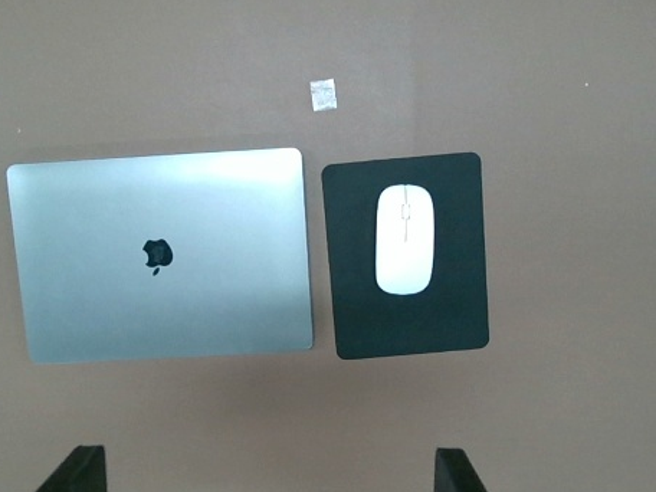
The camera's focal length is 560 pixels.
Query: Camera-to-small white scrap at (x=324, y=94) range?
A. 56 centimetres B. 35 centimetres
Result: A
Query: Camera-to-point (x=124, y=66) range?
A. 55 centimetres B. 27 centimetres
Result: A
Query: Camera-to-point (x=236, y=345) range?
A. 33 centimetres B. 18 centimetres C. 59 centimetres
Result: C
